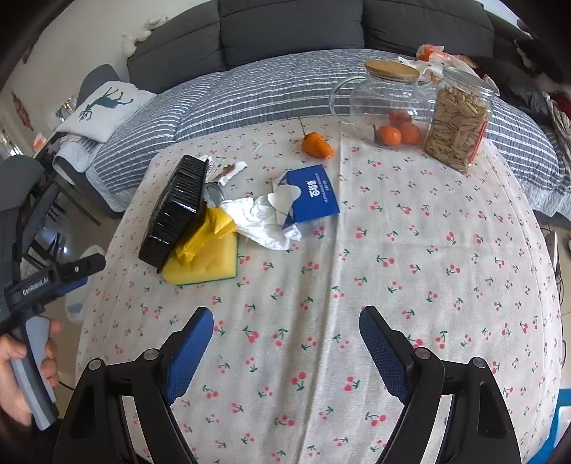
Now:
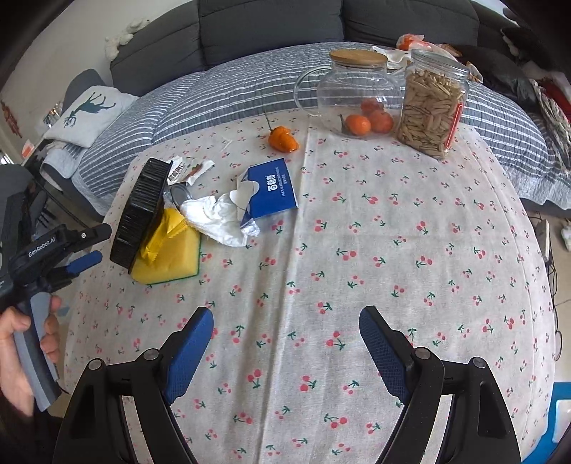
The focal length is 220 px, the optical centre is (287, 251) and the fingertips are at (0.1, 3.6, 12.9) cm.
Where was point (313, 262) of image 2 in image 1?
[355, 268]
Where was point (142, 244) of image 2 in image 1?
[179, 243]
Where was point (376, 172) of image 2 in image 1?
[408, 183]
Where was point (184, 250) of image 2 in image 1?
[224, 251]
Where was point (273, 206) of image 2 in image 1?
[316, 211]
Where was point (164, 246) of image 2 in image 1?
[205, 246]
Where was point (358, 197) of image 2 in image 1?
[393, 207]
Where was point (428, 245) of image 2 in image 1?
[456, 254]
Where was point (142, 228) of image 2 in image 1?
[181, 226]
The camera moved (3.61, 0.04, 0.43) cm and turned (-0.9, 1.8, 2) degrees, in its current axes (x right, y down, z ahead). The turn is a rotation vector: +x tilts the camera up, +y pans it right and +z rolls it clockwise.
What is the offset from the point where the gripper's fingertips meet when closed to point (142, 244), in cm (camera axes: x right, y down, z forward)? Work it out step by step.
Same point in image 1: (179, 243)
Lens distortion: too large to triangulate
Depth ≈ 19.3 cm
Right of the camera ≈ -15.0 cm
Down from the camera ≈ -0.7 cm
Offset = (right, down, depth) - fingertips = (-15.0, -0.7, 19.3) - (0.1, 3.6, 12.9) = (-15.1, -4.3, 6.4) cm
Between the fingers? no
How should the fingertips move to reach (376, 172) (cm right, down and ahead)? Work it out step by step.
Same point in image 1: (408, 183)
Lens distortion: too large to triangulate
Depth ≈ 24.7 cm
Right of the camera ≈ 11.2 cm
Down from the camera ≈ -9.9 cm
Offset = (right, down, depth) - fingertips = (11.2, -9.9, 24.7) - (0.1, 3.6, 12.9) = (11.1, -13.5, 11.8) cm
Between the fingers? no
